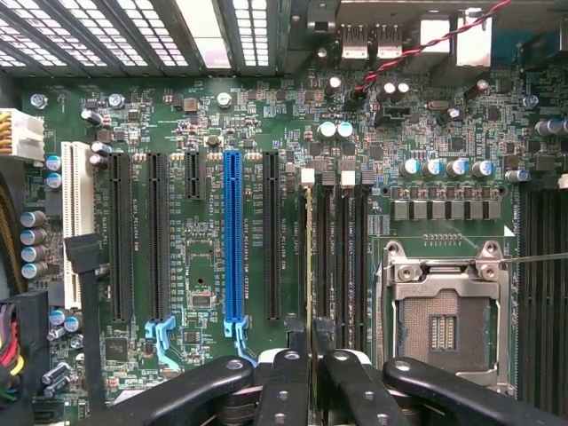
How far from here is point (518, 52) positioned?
0.190 meters

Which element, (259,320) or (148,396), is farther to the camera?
(259,320)

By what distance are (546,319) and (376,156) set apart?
0.435ft

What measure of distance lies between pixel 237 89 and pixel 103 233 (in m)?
0.108

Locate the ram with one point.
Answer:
(307, 265)

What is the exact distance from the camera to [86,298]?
0.174m

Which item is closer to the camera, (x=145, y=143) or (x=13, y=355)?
(x=13, y=355)

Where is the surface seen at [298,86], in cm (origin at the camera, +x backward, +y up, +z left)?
(-19.1, 7.2, -0.9)

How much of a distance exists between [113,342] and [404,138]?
0.643 feet

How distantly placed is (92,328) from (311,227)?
12.7 centimetres

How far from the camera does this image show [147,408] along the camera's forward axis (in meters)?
0.078

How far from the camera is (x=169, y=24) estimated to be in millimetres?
137

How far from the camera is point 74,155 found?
0.175 metres

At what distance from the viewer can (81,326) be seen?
0.613 feet

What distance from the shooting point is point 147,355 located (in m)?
0.192

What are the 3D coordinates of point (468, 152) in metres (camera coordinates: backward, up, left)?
(-0.193, 0.036, -0.103)

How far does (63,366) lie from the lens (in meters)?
0.190
